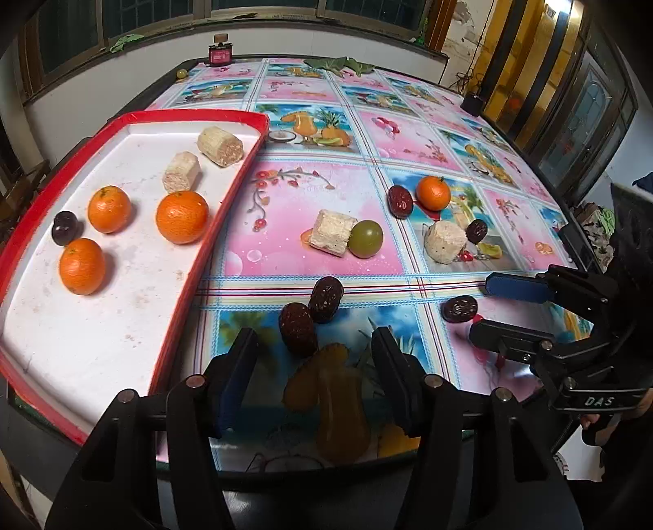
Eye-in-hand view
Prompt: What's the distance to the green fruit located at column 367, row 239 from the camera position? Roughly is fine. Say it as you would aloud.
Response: Sixteen centimetres.

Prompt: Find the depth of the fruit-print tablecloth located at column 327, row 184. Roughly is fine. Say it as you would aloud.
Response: Twenty-one centimetres.

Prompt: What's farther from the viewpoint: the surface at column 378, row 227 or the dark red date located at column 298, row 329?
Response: The surface at column 378, row 227.

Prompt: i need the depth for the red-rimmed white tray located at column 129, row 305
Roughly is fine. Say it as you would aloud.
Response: Twelve centimetres.

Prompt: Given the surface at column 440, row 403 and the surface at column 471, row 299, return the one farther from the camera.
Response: The surface at column 471, row 299.

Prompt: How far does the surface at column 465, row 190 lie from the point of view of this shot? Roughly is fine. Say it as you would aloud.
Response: Twenty-five centimetres.

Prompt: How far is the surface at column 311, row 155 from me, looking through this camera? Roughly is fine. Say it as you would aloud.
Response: Twenty-four centimetres.

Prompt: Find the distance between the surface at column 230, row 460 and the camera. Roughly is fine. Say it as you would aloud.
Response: Ten centimetres.

